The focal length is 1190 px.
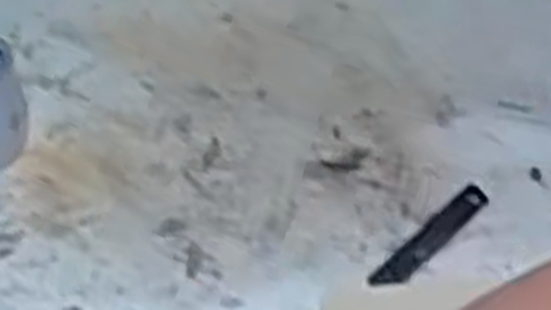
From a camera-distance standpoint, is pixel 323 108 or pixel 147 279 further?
pixel 323 108

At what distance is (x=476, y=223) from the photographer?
2.072 feet

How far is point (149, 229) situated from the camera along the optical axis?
0.645m

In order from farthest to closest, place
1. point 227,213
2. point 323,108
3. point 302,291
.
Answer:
point 323,108
point 227,213
point 302,291

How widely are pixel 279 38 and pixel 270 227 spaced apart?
0.624ft

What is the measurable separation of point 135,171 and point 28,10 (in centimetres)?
19.7

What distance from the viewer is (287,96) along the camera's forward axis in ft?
2.430

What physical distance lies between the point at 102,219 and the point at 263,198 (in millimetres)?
89

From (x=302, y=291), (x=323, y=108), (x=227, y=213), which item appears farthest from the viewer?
(x=323, y=108)

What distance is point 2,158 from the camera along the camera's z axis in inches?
27.40

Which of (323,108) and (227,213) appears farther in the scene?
(323,108)

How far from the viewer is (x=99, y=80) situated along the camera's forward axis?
760 mm

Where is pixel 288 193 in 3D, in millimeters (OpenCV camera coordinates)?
(7, 21, 656)

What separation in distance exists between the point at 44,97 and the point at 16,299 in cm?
18.3

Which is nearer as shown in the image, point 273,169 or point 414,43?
point 273,169

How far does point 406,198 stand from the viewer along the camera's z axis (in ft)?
2.128

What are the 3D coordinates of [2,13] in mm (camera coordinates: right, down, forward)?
(-192, -100, 823)

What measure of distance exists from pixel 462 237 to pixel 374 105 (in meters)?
0.126

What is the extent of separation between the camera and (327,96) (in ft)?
2.415

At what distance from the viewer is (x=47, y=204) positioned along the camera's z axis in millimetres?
660

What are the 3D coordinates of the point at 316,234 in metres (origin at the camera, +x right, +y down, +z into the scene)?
(0.021, 0.041, 0.625)

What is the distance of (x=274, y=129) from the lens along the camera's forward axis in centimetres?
71.2

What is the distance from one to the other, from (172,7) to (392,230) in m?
0.285
